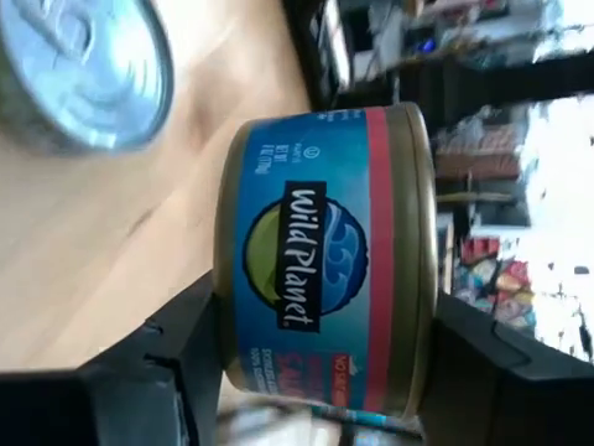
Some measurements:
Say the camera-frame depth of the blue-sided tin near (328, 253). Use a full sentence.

The blue-sided tin near (328, 253) has a depth from the camera of 84 millimeters.

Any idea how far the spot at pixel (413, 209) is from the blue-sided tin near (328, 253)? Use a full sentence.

The estimated distance from the blue-sided tin near (328, 253) to the spot at pixel (413, 209) is 19 millimeters.

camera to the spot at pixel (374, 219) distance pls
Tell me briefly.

The spot at pixel (374, 219) sits 84 millimeters from the camera.

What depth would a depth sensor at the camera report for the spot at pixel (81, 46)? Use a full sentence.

Seen from the camera, the spot at pixel (81, 46) lies at a depth of 156 millimeters.

